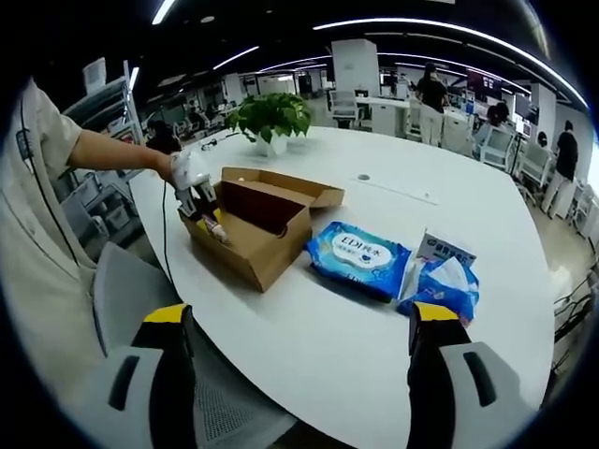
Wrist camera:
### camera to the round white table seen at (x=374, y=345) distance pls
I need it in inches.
9.1

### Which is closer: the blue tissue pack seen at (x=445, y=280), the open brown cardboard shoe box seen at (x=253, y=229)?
blue tissue pack

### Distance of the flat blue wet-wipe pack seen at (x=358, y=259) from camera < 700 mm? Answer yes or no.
Yes

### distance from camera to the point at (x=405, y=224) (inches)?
16.3

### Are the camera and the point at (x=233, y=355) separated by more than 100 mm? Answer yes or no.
Yes

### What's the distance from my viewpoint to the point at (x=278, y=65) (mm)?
4733

